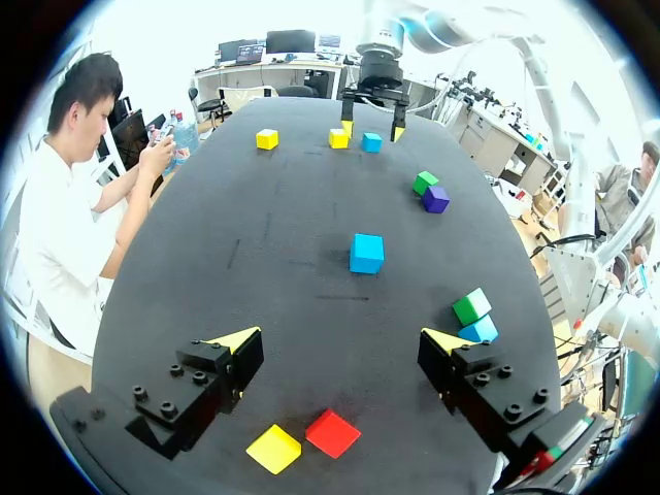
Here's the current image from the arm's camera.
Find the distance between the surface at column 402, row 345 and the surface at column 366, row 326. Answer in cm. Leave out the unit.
4.3
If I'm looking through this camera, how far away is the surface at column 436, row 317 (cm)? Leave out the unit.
22.0
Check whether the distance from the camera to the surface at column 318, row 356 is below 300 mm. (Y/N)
Y
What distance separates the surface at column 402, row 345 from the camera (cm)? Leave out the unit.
19.7
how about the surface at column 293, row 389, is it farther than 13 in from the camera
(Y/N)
N
